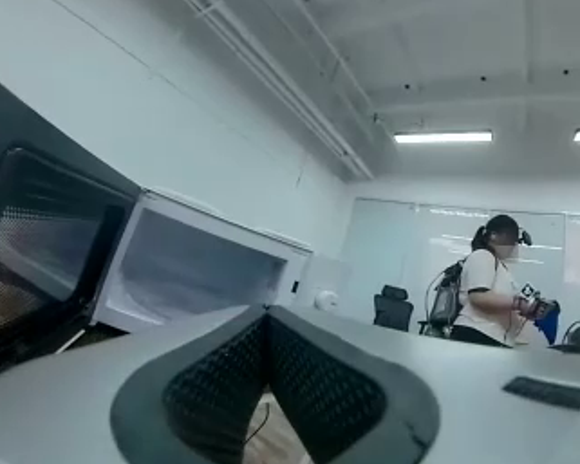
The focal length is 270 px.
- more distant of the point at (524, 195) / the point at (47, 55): The point at (524, 195).
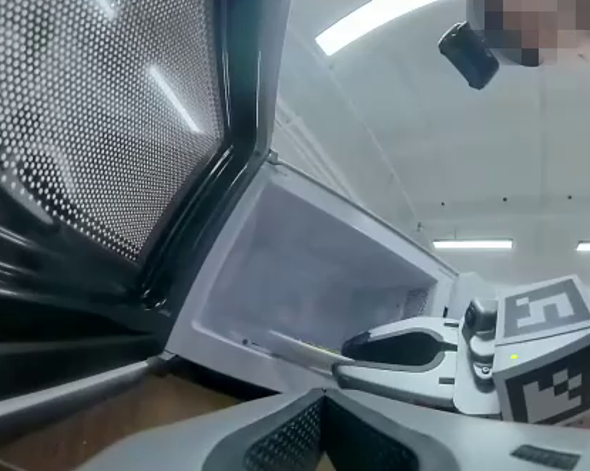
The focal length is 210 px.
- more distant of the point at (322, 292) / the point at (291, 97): The point at (291, 97).
